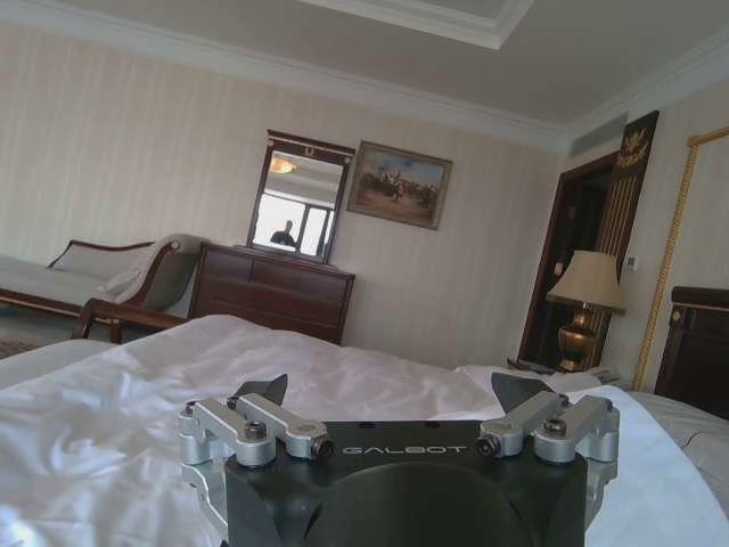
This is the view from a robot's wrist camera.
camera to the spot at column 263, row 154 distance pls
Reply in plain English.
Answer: I'd say 3.63 m.
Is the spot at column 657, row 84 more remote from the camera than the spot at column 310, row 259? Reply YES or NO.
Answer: NO
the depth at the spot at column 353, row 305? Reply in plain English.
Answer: Close to 3.72 m.
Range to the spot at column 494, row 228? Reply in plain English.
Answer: Estimated at 3.75 m.
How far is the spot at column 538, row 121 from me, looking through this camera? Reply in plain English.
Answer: 3.72 m from the camera.
